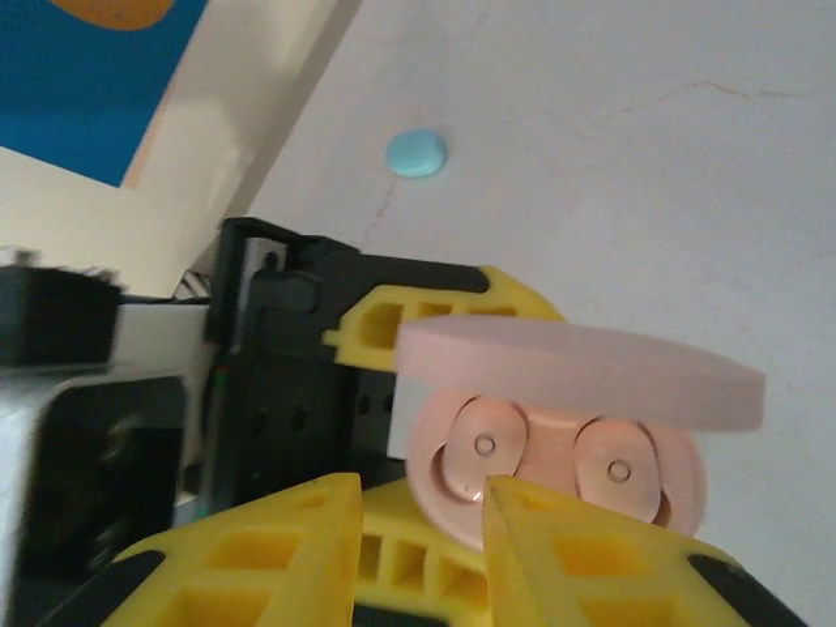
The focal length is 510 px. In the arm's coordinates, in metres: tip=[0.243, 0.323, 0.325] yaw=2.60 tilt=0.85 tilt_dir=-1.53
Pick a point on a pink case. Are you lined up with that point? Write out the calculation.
Pink case: pixel (628, 450)
Where the gripper would land if lowered straight down: (455, 490)
Offset right in the image ≈ 0.033 m
Offset up in the image ≈ 0.008 m
Image right, in the arm's axes = (cos(yaw), sin(yaw)) = (cos(2.60), sin(2.60)) = (-0.857, 0.516)
Image up, in the arm's axes = (-sin(yaw), cos(yaw)) = (-0.516, -0.857)
Move = offset right × image right + offset up × image up = 0.033 × (-0.857, 0.516) + 0.008 × (-0.516, -0.857) = (-0.032, 0.010) m
New position = tip + move = (0.243, 0.323) + (-0.032, 0.010) = (0.211, 0.333) m
Length of the move = √((-0.032)² + 0.010²) = 0.034 m
Lined up (within 0.02 m)? 0.034 ≥ 0.02, so no
